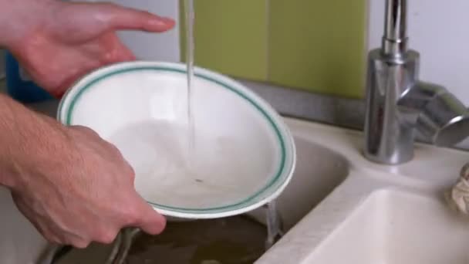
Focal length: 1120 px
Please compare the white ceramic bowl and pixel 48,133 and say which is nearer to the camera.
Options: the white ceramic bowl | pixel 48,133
pixel 48,133
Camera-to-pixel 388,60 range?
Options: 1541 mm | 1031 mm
1031 mm
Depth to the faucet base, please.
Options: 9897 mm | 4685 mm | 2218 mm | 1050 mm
1050 mm
